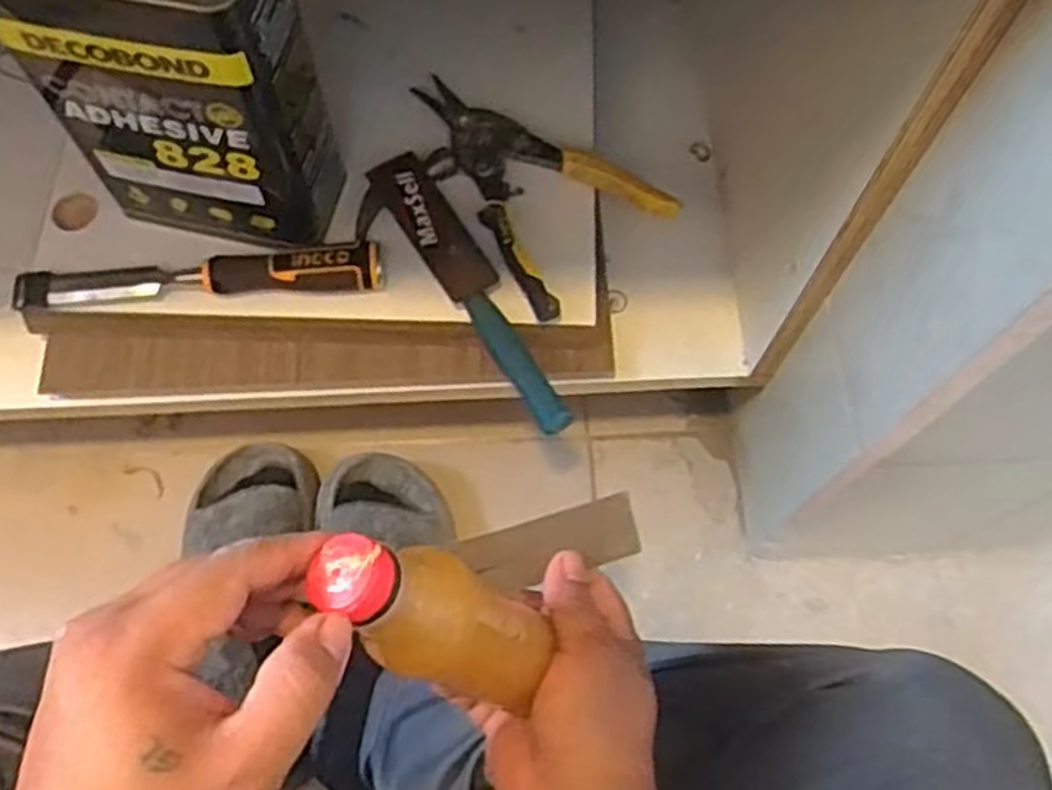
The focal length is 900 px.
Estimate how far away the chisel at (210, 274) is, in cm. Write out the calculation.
Endpoints: (14, 286), (381, 265)
Real size ≈ 27.6 cm
Size in the image = √((381 - 14)² + (286 - 265)²) = 368 px
Distance = focal length · real size / size in the image = 900 · 27.6 / 368 = 67.5 cm
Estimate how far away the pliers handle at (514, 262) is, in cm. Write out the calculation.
Endpoints: (486, 203), (553, 321)
Real size ≈ 10.2 cm
Size in the image = √((553 - 486)² + (321 - 203)²) = 136 px
Distance = focal length · real size / size in the image = 900 · 10.2 / 136 = 67.5 cm
